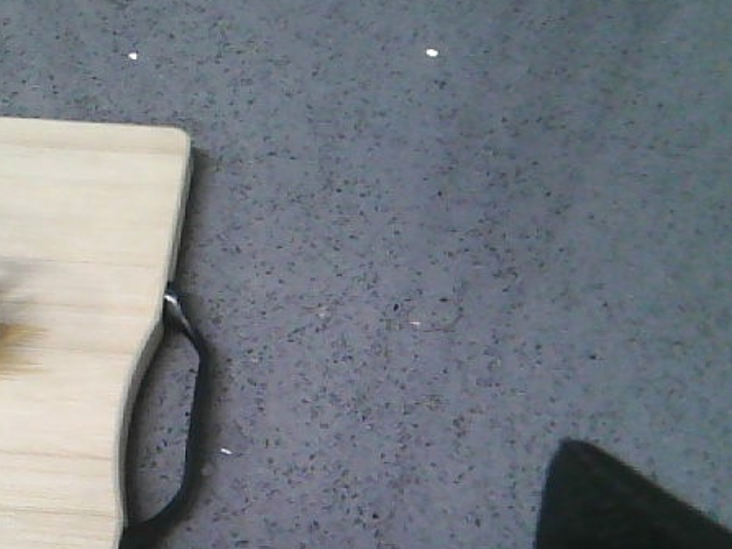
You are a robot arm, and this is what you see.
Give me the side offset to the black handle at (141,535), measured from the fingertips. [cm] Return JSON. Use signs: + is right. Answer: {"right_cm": -3.7}
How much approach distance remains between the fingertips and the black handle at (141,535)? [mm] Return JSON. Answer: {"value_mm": 122}
